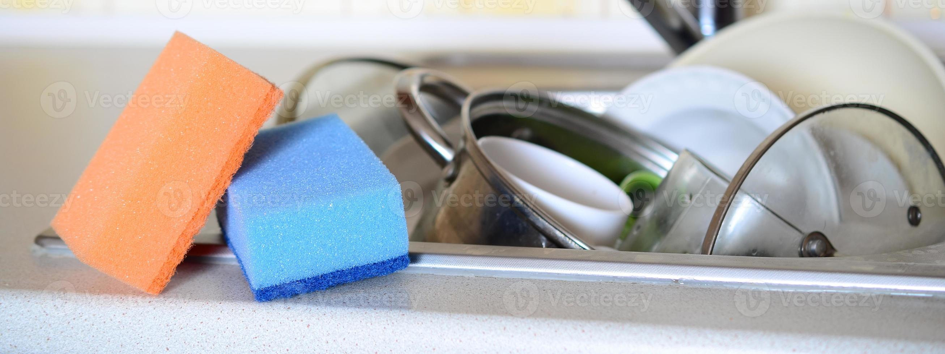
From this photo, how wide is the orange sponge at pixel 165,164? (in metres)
Just about 0.053 metres.

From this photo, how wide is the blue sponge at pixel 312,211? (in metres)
Just about 0.072 metres.

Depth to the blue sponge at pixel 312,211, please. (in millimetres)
About 328 millimetres.

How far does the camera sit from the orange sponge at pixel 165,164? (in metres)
Somewhere near 0.344 metres.

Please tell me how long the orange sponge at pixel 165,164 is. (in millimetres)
Roughly 104 millimetres.

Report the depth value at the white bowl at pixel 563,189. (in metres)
It's 0.492 metres away.

